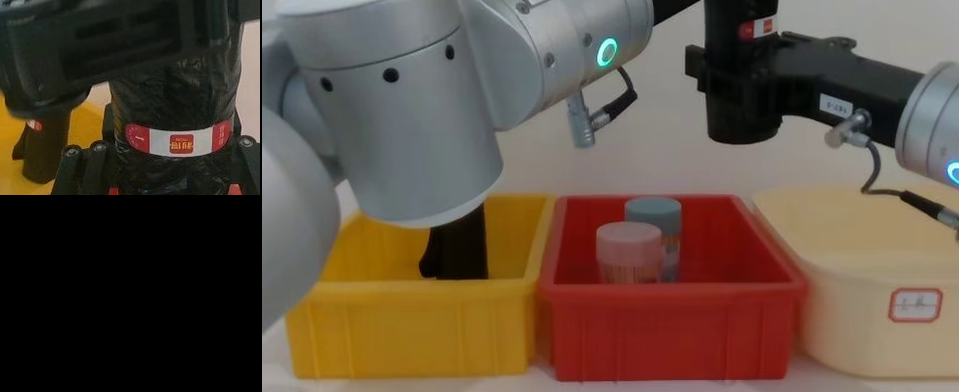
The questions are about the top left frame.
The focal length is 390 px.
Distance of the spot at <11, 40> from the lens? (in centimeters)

The depth at the spot at <11, 40> is 7.5 centimetres.

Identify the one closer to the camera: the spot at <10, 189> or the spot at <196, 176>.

Between the spot at <10, 189> and the spot at <196, 176>, the lens is nearest to the spot at <196, 176>.

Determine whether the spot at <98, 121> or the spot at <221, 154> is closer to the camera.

Of the spot at <98, 121> and the spot at <221, 154>, the lower depth value goes to the spot at <221, 154>.

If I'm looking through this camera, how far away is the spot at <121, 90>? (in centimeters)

Seen from the camera, the spot at <121, 90> lies at a depth of 13.5 centimetres.

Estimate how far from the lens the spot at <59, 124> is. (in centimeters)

Seen from the camera, the spot at <59, 124> lies at a depth of 39.3 centimetres.

